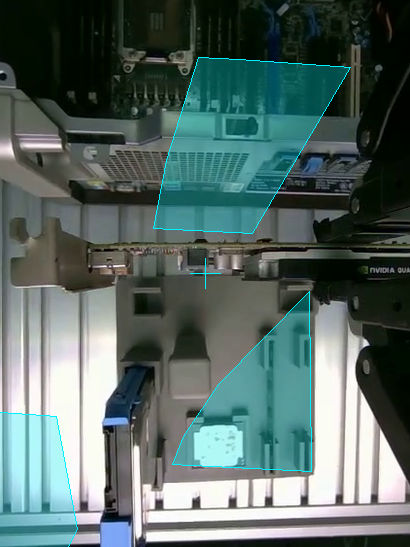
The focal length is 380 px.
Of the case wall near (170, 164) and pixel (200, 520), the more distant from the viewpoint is pixel (200, 520).
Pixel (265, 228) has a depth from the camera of 0.41 meters.
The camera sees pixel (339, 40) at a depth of 0.39 meters.
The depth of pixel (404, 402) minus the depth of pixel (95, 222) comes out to -0.32 meters.
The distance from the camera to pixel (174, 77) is 0.38 meters.
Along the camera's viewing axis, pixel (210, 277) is 0.41 meters out.
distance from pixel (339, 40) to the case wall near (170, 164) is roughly 0.25 meters
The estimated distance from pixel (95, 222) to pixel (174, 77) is 0.17 meters.
